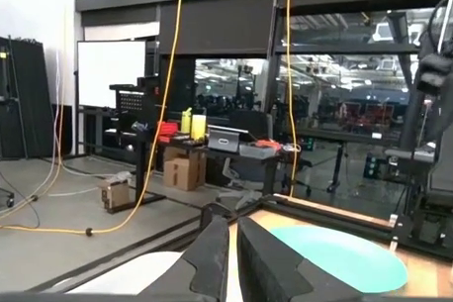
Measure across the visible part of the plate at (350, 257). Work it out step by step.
Real span ≈ 24.4 cm
Opposite edges: (294, 227), (401, 285)
Apparent span = √((401 − 294)² + (285 − 227)²) = 122 px
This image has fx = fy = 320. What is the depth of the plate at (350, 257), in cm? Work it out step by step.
Distance from the camera = focal length × real span ÷ apparent span = 320 × 24.4 ÷ 122 = 64.0 cm
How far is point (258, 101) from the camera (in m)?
4.081
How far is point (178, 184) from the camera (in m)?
4.298
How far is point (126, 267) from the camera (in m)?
0.470
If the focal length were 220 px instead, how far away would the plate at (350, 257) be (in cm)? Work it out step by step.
Distance from the camera = focal length × real span ÷ apparent span = 220 × 24.4 ÷ 122 = 44.0 cm
